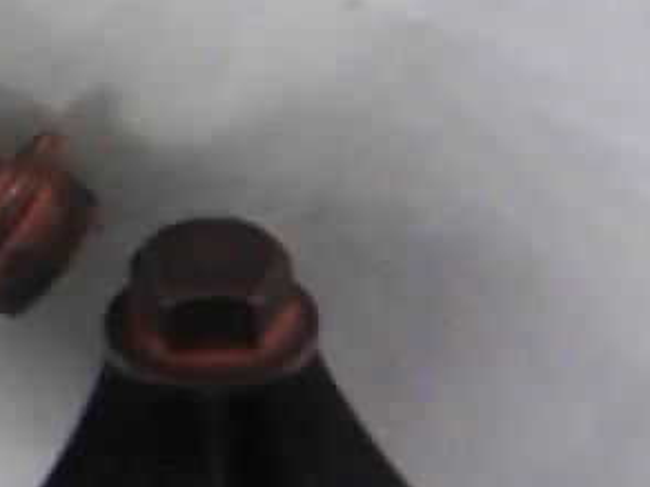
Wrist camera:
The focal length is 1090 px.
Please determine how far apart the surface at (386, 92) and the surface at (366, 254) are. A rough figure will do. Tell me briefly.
21 mm or so.
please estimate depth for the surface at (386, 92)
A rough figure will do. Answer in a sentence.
That's 129 mm.
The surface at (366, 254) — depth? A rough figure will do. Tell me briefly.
Depth: 138 mm.
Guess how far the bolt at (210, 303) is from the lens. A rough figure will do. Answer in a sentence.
I'd say 97 mm.
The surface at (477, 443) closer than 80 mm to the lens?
no
